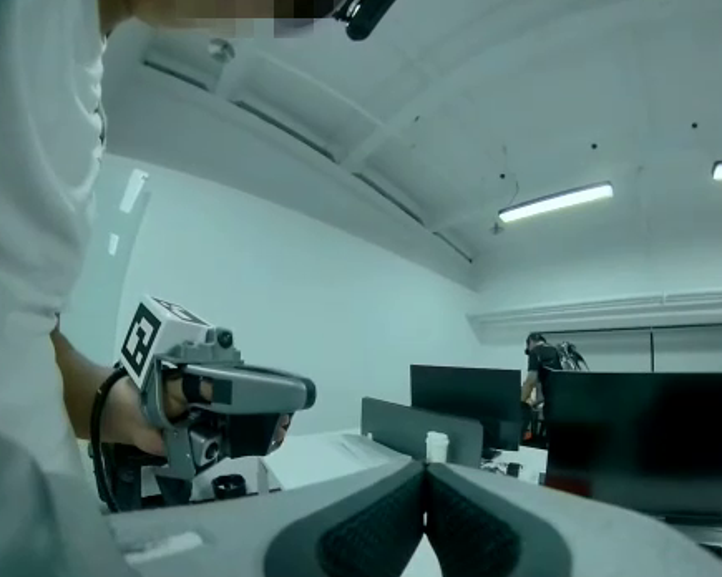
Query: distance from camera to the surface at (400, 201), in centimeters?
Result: Approx. 347.2cm
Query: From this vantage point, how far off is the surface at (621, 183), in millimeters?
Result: Approx. 1932mm
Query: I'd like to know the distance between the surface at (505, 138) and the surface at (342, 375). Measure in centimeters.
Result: Approx. 295.9cm
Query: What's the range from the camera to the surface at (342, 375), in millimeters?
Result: Approx. 2353mm
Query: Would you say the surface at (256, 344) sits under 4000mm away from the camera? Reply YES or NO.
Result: YES
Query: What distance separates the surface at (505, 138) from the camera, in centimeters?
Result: Approx. 221.2cm
